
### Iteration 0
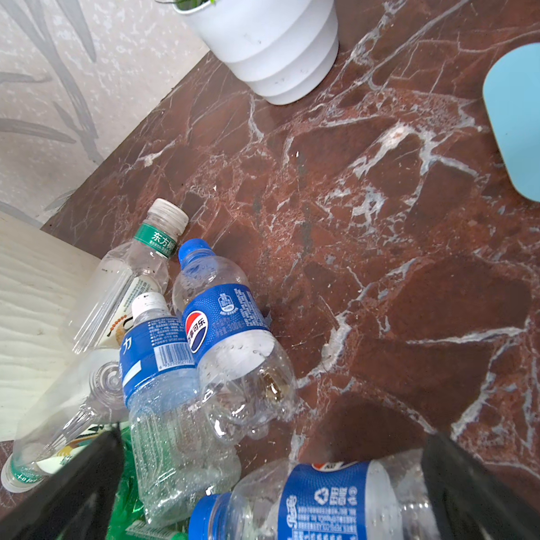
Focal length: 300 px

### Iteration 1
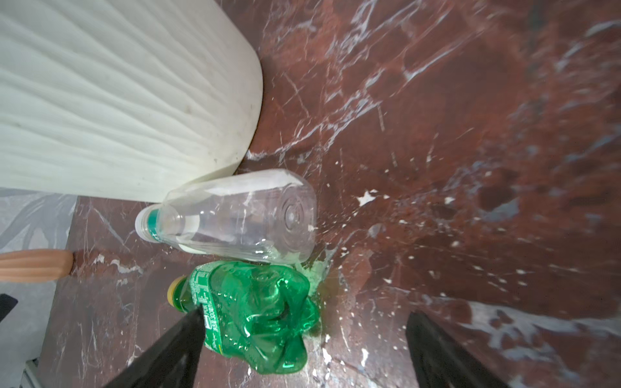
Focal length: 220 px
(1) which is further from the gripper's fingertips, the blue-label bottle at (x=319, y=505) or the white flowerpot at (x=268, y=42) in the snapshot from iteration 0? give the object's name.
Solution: white flowerpot
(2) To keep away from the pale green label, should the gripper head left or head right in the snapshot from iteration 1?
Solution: right
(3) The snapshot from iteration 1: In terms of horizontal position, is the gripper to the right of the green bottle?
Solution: Yes.
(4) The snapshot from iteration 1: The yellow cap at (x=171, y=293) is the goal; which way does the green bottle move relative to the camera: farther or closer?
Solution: farther
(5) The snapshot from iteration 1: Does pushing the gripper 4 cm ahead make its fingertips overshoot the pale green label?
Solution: No.
